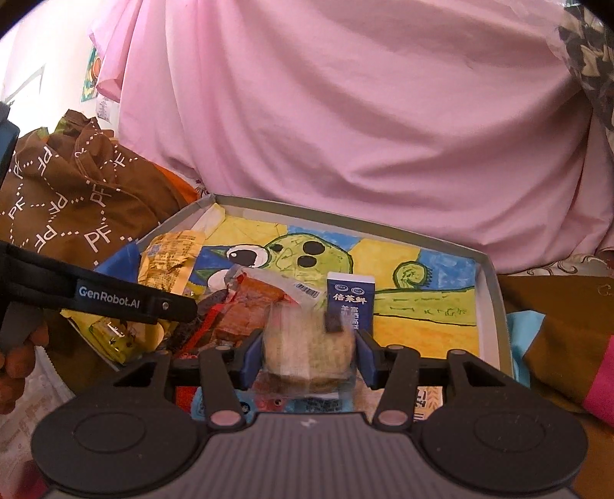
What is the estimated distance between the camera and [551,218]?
0.852 feet

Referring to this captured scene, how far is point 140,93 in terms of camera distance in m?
0.358

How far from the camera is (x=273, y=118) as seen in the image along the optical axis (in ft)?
1.091

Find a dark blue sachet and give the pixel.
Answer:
[351, 303]

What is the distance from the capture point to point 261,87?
328 mm

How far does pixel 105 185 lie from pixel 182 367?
10.75 inches

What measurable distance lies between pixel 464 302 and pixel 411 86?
263 millimetres

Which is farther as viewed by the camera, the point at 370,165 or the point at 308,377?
the point at 370,165

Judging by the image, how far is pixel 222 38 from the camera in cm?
31.4

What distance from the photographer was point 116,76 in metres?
0.369

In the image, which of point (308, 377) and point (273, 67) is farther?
point (273, 67)

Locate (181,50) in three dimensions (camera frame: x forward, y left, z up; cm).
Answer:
(30.6, 19.5, 32.8)

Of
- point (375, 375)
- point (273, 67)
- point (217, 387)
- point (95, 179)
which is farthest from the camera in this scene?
point (273, 67)

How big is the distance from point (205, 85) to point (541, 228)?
1.620ft

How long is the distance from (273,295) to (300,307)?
3.57 inches

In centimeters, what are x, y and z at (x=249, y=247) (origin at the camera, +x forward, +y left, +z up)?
(31.5, 6.8, 2.1)

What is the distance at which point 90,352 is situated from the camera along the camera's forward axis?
19.2 cm

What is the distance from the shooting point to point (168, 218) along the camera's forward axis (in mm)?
303
